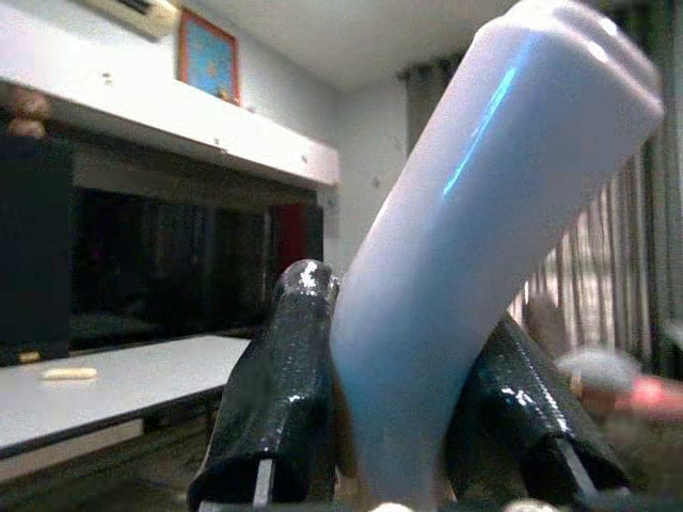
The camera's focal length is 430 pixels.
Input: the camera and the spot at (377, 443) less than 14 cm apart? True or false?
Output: True.
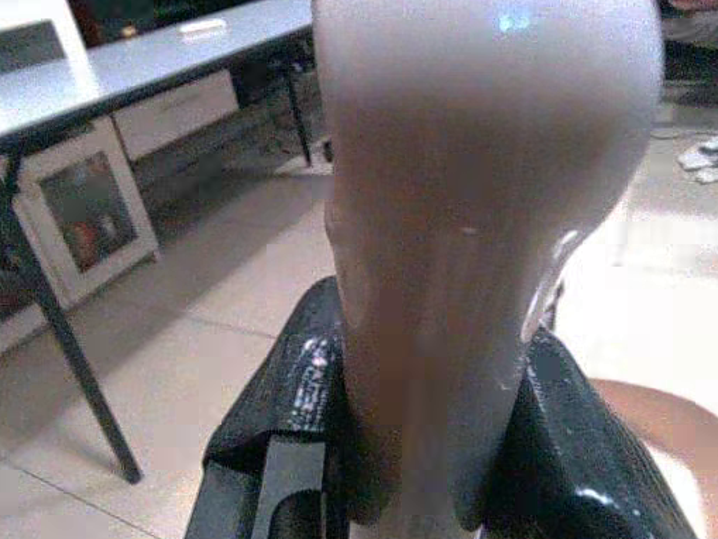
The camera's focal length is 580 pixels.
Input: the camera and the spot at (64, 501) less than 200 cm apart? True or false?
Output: True.
